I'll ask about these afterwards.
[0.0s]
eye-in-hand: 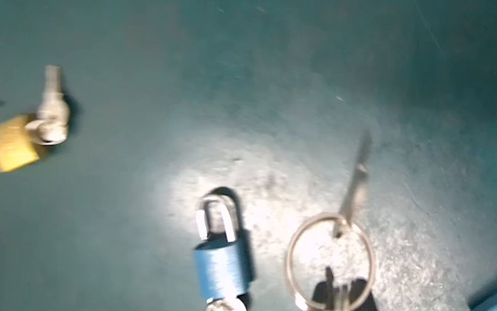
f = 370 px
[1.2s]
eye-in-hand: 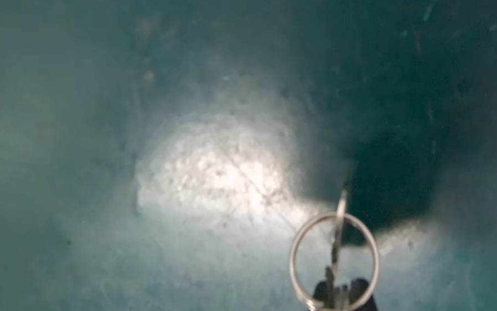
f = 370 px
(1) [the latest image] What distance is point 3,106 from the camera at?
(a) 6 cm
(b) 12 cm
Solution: (b) 12 cm
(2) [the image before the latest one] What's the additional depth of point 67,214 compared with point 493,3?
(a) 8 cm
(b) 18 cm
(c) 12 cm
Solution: (c) 12 cm
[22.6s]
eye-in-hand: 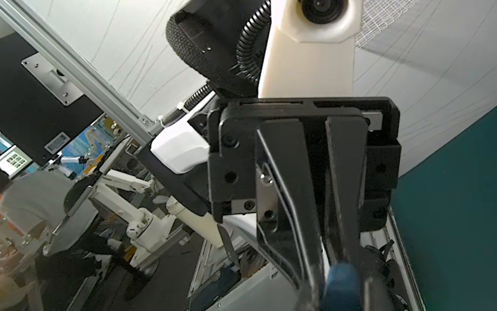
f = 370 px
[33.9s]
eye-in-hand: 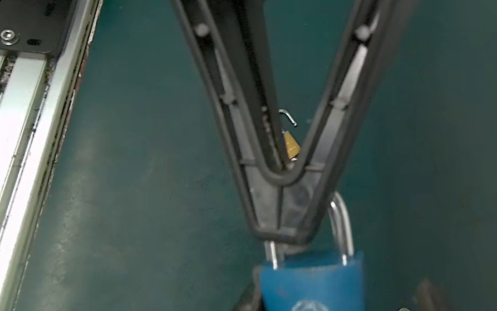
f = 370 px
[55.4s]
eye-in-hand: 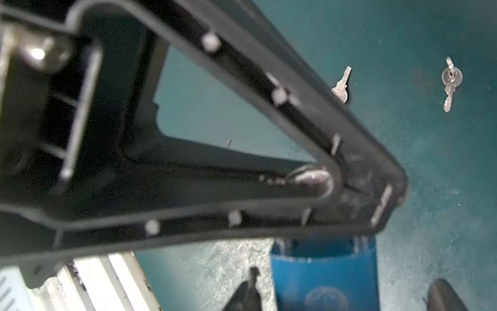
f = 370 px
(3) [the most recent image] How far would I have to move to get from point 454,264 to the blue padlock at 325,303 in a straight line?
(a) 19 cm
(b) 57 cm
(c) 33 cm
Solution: (a) 19 cm
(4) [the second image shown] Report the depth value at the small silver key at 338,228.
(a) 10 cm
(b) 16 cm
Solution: (a) 10 cm
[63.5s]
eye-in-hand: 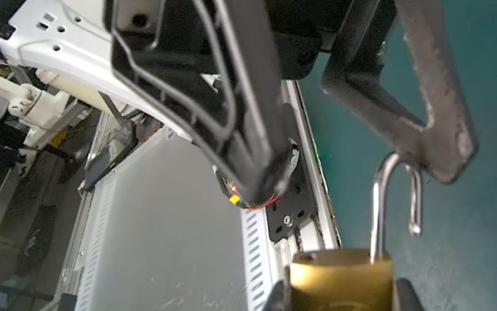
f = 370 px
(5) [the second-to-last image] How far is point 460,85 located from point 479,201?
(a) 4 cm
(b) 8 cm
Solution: (b) 8 cm
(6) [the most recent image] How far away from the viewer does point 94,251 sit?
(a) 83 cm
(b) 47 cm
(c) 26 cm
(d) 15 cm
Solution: (a) 83 cm
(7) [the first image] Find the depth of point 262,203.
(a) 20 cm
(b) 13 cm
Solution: (a) 20 cm
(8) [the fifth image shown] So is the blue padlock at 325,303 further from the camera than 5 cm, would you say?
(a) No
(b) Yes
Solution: (b) Yes
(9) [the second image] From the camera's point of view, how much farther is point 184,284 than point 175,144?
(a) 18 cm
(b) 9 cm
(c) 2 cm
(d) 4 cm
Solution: (c) 2 cm
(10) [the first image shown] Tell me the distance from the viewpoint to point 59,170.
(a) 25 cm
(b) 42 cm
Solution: (a) 25 cm
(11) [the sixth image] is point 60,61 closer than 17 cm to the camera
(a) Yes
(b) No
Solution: (b) No
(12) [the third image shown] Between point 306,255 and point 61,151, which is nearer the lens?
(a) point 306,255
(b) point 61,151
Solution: (a) point 306,255
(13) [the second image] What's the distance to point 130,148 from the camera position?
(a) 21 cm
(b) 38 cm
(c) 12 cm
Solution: (c) 12 cm
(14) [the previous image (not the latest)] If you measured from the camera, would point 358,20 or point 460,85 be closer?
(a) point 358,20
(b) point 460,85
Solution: (b) point 460,85
